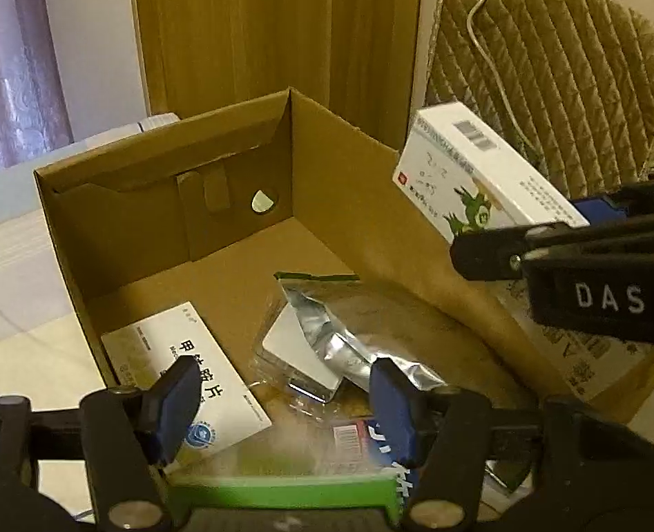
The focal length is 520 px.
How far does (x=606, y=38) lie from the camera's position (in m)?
0.528

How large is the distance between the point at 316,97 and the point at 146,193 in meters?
0.495

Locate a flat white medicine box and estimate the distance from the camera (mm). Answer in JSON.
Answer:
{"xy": [231, 409], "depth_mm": 298}

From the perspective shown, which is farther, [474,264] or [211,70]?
[211,70]

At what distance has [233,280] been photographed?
1.363 ft

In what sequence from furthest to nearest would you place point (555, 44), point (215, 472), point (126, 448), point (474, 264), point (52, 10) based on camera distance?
point (52, 10) → point (555, 44) → point (215, 472) → point (474, 264) → point (126, 448)

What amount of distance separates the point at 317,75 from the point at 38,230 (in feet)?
1.619

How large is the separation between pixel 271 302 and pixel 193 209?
0.096m

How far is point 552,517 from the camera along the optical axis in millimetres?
58

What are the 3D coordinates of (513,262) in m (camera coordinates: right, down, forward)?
(0.060, -0.001, 0.158)

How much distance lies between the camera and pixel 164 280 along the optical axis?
0.408m

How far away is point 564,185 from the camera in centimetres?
65.0

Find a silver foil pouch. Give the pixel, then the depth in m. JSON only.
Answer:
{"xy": [345, 340], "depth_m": 0.292}

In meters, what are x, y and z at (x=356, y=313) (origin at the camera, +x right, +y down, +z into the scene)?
(0.018, 0.028, 0.304)

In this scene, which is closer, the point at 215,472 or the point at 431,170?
the point at 431,170

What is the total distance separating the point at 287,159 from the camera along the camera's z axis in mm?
429

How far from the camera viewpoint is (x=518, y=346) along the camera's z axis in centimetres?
28.3

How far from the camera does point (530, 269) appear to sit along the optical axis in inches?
4.97

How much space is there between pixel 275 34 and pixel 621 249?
0.671m
